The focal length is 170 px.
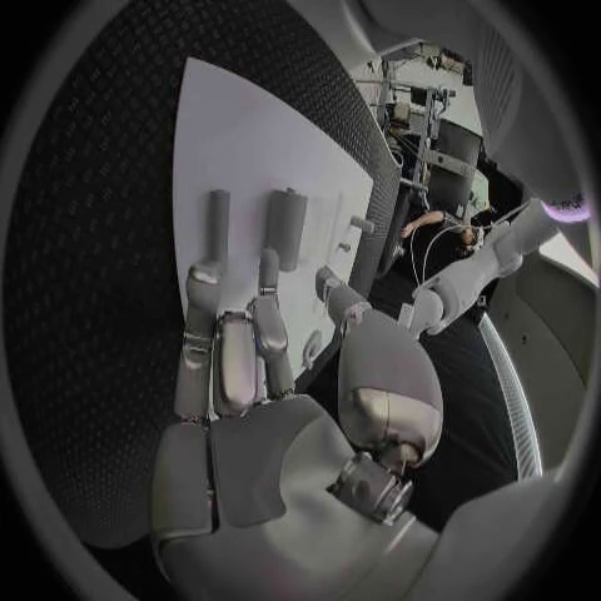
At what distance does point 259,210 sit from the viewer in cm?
14.3

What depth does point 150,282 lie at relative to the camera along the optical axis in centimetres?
9.3

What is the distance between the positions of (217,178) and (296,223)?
7.0 centimetres

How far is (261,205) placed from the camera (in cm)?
14.1

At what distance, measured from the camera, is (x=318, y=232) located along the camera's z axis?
0.744 ft

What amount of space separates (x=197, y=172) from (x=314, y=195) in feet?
0.464

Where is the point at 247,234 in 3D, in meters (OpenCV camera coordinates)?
(-0.043, -0.046, 0.143)

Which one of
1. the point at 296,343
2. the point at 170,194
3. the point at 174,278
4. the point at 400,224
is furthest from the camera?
the point at 400,224

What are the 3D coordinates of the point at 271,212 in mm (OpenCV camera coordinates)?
(-23, -66, 149)

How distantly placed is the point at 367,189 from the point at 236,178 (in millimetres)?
311

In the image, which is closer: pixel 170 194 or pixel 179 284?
pixel 170 194

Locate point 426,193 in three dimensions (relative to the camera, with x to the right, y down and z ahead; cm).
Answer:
(92.8, -60.1, 89.0)

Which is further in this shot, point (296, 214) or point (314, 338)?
point (314, 338)

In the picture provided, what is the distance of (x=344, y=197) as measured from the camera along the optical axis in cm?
24.6

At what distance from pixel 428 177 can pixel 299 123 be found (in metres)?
1.399

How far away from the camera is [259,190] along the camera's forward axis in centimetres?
13.4

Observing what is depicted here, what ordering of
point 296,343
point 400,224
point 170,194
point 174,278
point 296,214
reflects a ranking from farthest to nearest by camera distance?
point 400,224
point 296,343
point 296,214
point 174,278
point 170,194

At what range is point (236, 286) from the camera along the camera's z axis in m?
0.154

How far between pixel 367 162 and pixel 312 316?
27.8 centimetres

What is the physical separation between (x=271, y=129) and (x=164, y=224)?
0.105 meters

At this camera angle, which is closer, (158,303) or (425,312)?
(158,303)

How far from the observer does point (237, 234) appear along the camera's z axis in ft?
0.441

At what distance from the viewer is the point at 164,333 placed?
113 mm
